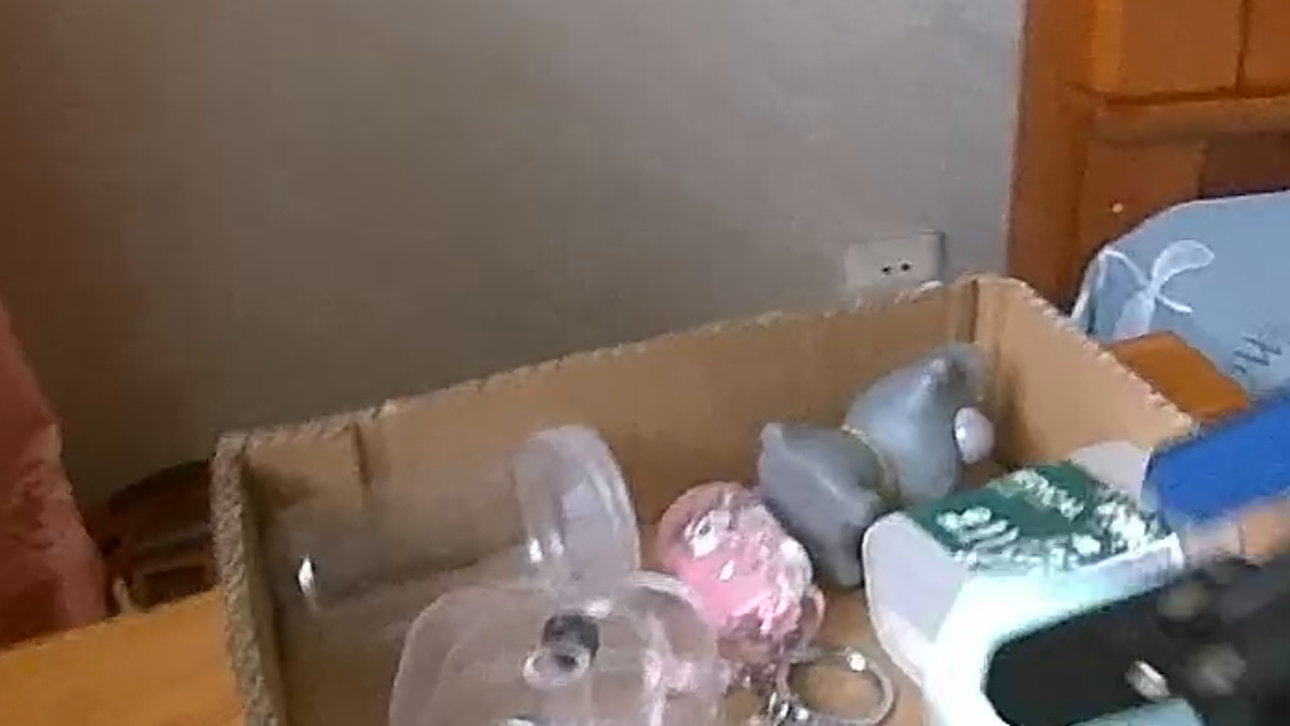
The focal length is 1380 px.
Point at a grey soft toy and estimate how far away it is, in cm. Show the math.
Position in the image: (910, 438)
Opposite edges: (781, 518), (991, 428)
Apparent span = √((991 - 781)² + (518 - 428)²) = 228 px
Physical span ≈ 6.7 cm
Distance = focal length · physical span / apparent span = 1380 · 6.7 / 228 = 40.6 cm
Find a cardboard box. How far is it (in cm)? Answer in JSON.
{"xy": [683, 429], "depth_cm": 41.4}
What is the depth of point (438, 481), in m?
0.391
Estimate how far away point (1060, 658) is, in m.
0.202
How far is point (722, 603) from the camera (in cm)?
37.3
